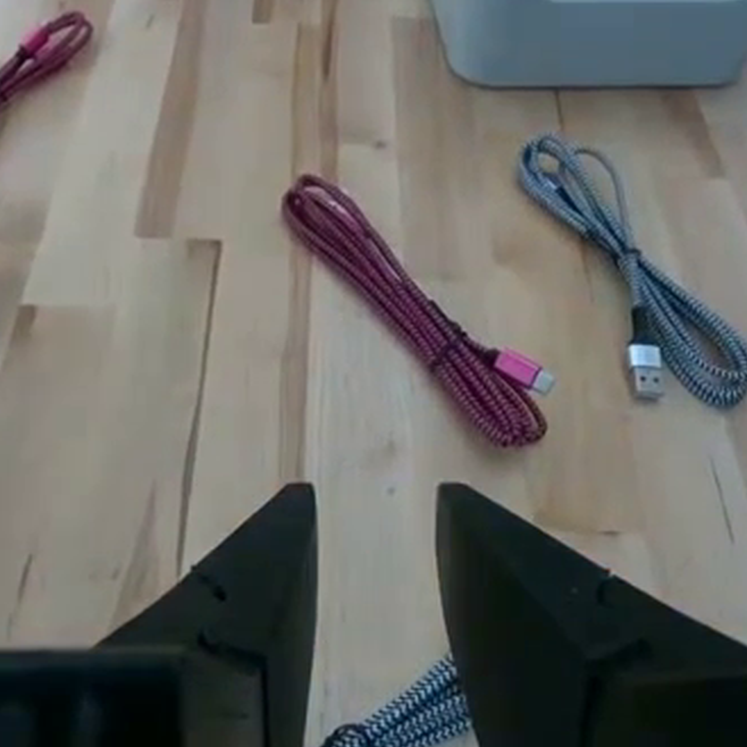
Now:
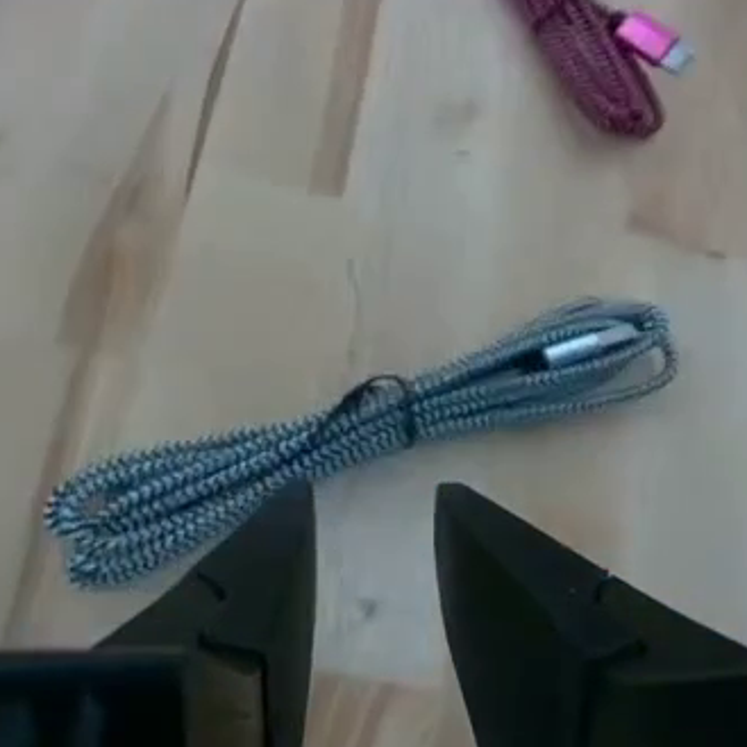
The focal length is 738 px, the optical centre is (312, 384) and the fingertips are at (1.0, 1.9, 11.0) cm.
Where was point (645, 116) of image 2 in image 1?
[533, 427]
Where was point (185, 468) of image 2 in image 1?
out of view
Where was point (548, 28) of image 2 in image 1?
[441, 370]
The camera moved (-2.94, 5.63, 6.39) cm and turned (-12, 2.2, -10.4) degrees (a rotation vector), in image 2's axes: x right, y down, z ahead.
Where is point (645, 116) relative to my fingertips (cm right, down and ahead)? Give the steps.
In image 1: (533, 427)
Lens distortion: small
With the camera's turn undone = (533, 427) rotated by (12, -2.2, 10.4) degrees = (506, 309)
Shift in y = 309 - 116 = 193 px
Pixels from centre = 309 - 384 = -75 px
Depth = (focal length * move down - pixels from centre * move ahead) / shift = (738 * 5.63 - (-75) * 6.39) / 193 = (4154.94 - (-479.25)) / 193 = 4634.19 / 193 = 24.0 cm
Right of the camera = (x - centre x) * depth / focal length = (645 - 312) * 24.0 / 738 = 10.8 cm
Down from the camera = (y - centre y) * depth / focal length = (116 - 384) * 24.0 / 738 = -8.7 cm
From the fingertips = (right, down, depth) - fingertips = (10.8, -8.7, 24.0) - (1.0, 1.9, 11.0) = (9.8, -10.6, 13.0) cm
Between the fingers? no
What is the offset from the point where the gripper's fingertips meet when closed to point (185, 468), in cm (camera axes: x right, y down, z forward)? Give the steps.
In image 1: out of view, so can't triangulate
Depth by eye ≈ 17.0 cm
Right of the camera = (x - centre x) * depth / focal length = (185 - 312) * 17.0 / 738 = -2.9 cm
Down from the camera = (y - centre y) * depth / focal length = (468 - 384) * 17.0 / 738 = 1.9 cm
From the fingertips = (right, down, depth) - fingertips = (-2.9, 1.9, 17.0) - (1.0, 1.9, 11.0) = (-3.9, 0.0, 6.0) cm
Between the fingers? no
